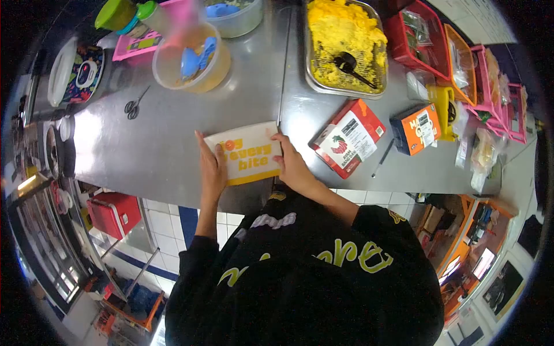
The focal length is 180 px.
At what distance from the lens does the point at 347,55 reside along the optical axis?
13.17 inches

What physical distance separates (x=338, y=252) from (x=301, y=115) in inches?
13.20

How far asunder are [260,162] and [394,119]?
40.2cm

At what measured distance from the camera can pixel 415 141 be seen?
38.9 cm

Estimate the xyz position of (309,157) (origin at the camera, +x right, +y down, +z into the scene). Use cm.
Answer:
(8.2, -3.8, 46.4)

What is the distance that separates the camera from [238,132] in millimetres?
381

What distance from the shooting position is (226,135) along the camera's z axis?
0.381 metres

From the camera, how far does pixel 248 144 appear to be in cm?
38.5

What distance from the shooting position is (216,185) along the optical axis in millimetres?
366

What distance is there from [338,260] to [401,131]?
0.407 metres

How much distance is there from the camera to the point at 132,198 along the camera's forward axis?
45.91 inches

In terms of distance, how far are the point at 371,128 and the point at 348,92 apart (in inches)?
4.12

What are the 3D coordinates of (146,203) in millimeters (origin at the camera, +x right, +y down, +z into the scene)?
(-1317, 315, 1402)

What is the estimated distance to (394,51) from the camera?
1.186 feet

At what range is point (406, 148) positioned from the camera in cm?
41.2

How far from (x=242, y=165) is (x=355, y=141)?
26.7 centimetres

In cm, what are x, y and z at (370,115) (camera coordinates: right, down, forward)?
(22.3, -13.7, 37.3)
